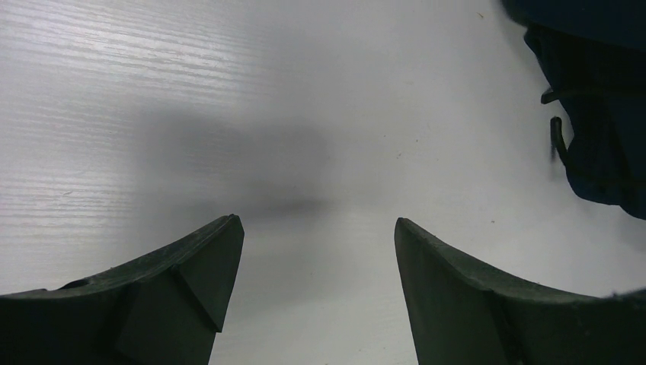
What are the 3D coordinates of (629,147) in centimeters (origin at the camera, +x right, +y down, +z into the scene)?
(24.0, -3.1, 25.9)

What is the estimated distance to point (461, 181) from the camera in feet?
0.875

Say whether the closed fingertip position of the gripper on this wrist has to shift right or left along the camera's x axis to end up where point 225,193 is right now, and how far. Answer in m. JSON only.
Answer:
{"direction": "left", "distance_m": 0.054}

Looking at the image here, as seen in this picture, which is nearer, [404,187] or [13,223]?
[13,223]

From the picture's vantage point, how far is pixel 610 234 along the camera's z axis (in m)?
0.390

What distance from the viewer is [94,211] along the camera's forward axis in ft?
0.541

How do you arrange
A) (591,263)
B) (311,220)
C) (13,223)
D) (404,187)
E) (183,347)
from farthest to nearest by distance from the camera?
1. (591,263)
2. (404,187)
3. (311,220)
4. (13,223)
5. (183,347)

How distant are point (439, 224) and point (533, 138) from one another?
4.81 inches

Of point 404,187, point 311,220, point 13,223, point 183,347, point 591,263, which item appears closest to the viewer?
point 183,347

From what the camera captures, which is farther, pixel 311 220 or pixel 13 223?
pixel 311 220

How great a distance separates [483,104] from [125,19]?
243 mm

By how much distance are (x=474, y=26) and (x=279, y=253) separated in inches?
8.40

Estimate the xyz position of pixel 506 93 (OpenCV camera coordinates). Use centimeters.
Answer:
(14.6, -7.6, 26.8)

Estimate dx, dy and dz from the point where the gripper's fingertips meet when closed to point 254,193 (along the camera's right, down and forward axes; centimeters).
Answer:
(-3.9, -1.2, 4.8)

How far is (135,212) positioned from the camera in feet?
0.567

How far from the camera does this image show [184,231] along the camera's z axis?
0.608 feet

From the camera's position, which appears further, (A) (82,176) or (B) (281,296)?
(B) (281,296)

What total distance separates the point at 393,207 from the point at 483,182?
0.092 m

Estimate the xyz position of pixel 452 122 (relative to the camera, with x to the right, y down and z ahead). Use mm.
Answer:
(94, -48, 250)

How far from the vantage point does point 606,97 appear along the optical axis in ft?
0.816

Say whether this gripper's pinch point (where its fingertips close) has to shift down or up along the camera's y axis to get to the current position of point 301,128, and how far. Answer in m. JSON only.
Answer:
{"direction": "up", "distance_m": 0.052}

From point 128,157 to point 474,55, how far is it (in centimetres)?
24.0

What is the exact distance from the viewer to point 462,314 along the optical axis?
7.2cm

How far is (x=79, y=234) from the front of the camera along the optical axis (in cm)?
16.4

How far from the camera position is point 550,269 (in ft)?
1.155

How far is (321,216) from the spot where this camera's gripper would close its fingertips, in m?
0.070

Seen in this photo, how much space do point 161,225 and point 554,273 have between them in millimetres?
390
